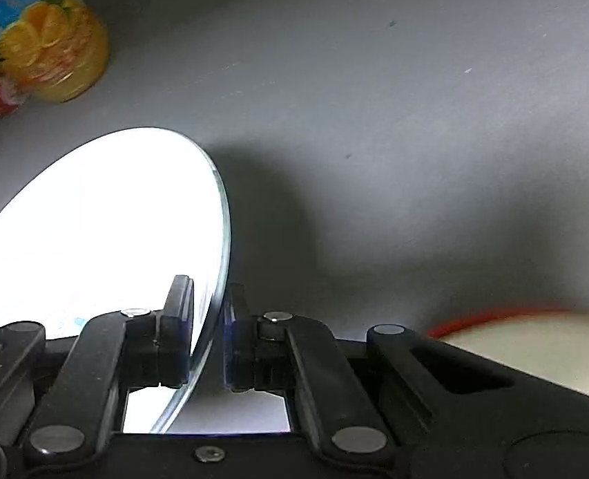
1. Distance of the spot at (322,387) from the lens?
75 millimetres.
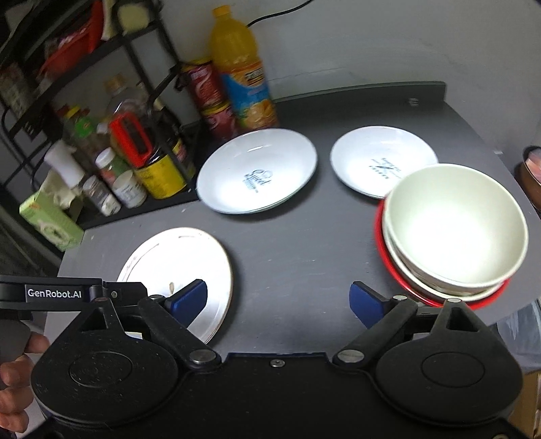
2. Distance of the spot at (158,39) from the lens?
344 millimetres.
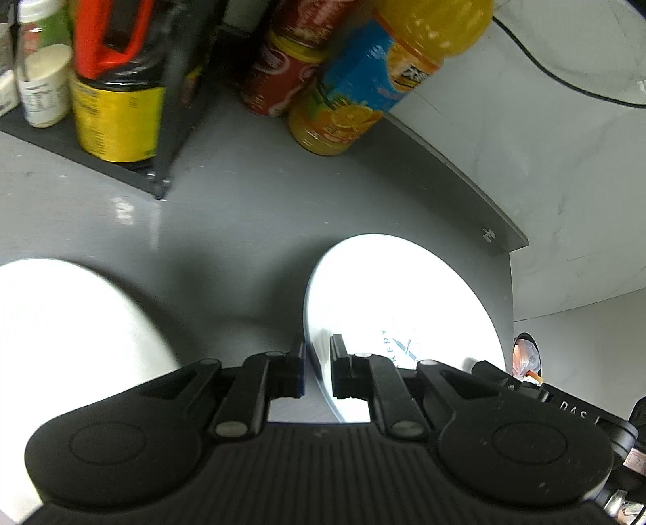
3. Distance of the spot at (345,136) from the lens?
279 millimetres.
